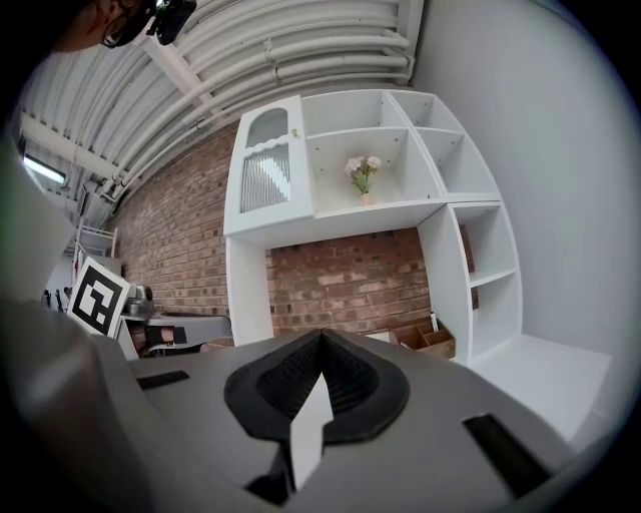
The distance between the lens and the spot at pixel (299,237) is 0.586 m.
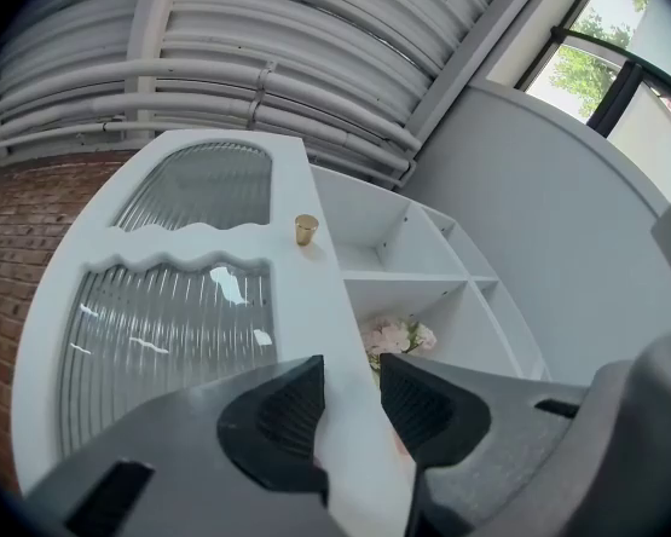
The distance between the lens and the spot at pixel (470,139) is 0.838 m.
